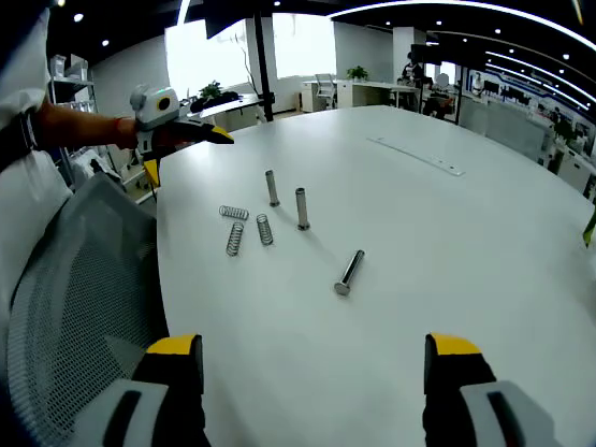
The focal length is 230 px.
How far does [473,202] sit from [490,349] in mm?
282

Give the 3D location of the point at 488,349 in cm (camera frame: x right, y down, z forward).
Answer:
(18.0, 12.1, 13.3)

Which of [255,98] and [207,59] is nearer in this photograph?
[255,98]

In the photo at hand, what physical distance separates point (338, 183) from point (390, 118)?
650 mm

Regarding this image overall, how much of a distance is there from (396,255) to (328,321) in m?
0.119

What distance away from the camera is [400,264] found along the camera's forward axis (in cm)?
23.8

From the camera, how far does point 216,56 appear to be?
3.292m

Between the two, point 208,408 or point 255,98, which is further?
point 255,98

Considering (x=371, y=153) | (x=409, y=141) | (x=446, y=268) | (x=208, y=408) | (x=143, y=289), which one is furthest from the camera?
(x=409, y=141)

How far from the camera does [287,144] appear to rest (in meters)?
0.605

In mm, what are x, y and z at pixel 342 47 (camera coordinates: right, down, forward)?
(968, -4319, 4243)

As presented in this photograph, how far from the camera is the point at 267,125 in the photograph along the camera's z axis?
2.754 feet

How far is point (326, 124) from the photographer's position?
77.1 cm

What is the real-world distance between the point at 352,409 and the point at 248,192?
0.366 meters

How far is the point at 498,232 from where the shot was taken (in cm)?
25.1

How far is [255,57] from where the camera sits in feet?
11.760

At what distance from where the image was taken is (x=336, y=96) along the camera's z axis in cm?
382.1

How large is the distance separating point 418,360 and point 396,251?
5.35 inches

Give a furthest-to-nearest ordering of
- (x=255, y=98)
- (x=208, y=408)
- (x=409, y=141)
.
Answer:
1. (x=255, y=98)
2. (x=409, y=141)
3. (x=208, y=408)

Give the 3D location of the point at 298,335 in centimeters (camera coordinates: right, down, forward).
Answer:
(-0.1, 10.2, 18.8)

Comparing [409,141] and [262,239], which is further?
[409,141]

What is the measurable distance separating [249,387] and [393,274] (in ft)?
0.610

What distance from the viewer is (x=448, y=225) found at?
280mm
